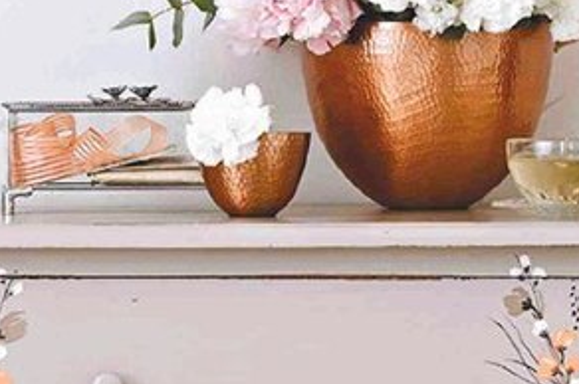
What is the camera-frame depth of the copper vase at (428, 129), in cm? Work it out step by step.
Opposite edges: (304, 85), (550, 85)
Actual span parallel to the image plane ≈ 24.8 cm
Span in pixels = 550 - 304 = 246 px
Focal length ≈ 2240 px
Distance = focal length · actual span / span in pixels = 2240 · 24.8 / 246 = 225.8 cm
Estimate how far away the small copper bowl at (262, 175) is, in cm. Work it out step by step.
Opposite edges: (200, 171), (304, 171)
Actual span parallel to the image plane ≈ 10.2 cm
Span in pixels = 304 - 200 = 104 px
Distance = focal length · actual span / span in pixels = 2240 · 10.2 / 104 = 219.7 cm
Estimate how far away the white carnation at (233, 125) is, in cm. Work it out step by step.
Opposite edges: (185, 126), (271, 126)
Actual span parallel to the image plane ≈ 8.3 cm
Span in pixels = 271 - 185 = 86 px
Distance = focal length · actual span / span in pixels = 2240 · 8.3 / 86 = 216.2 cm
